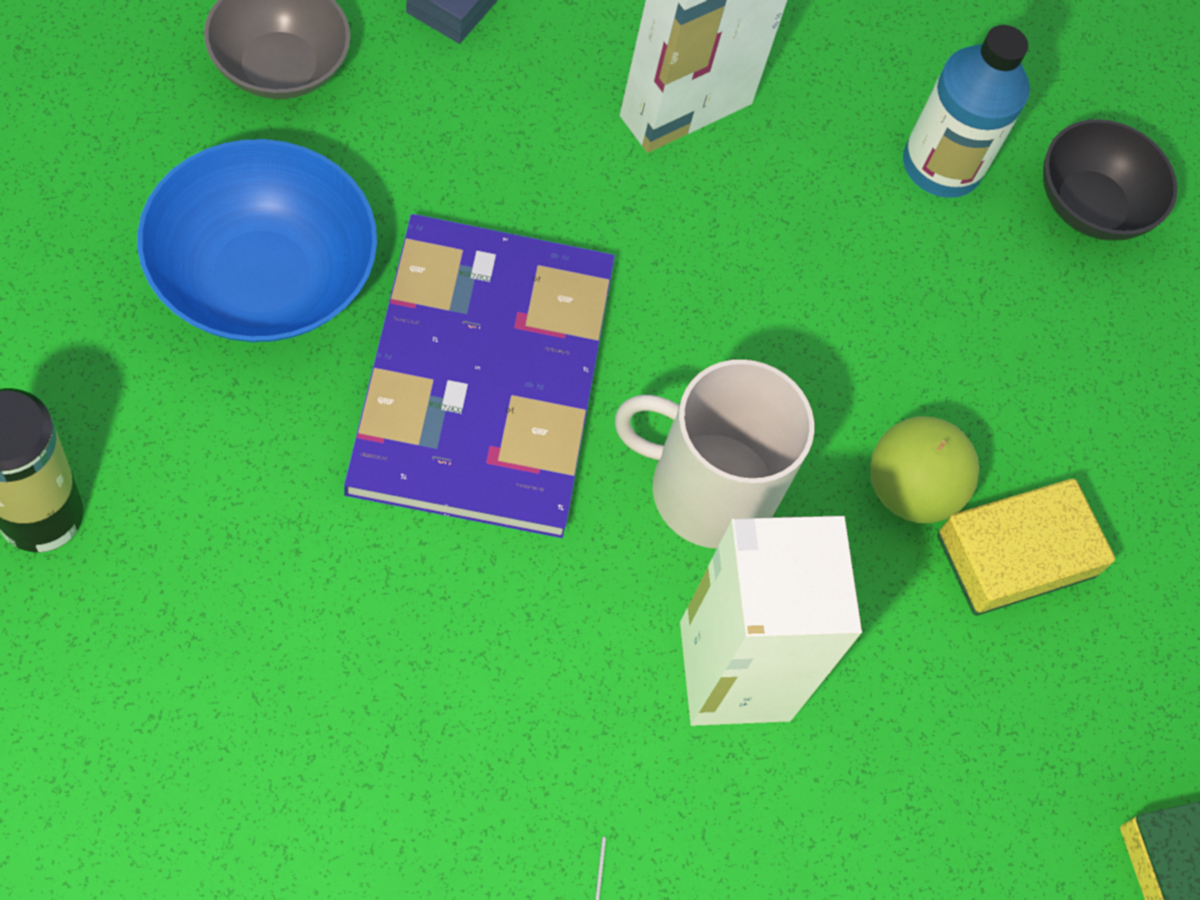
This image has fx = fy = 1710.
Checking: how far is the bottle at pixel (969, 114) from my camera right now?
approximately 1.21 m
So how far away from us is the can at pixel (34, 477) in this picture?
approximately 1.00 m
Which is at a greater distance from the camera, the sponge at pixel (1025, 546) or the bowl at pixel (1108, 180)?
the bowl
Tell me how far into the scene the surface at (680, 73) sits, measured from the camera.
approximately 1.21 m
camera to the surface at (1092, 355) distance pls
approximately 1.26 m
